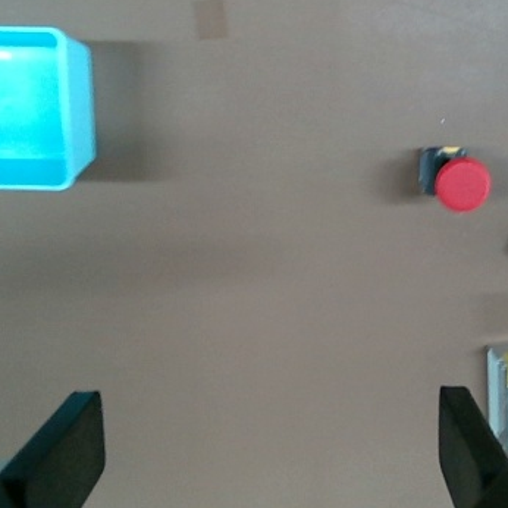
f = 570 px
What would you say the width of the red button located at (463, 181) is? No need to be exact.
38 millimeters
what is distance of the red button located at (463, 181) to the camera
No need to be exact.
391 millimeters
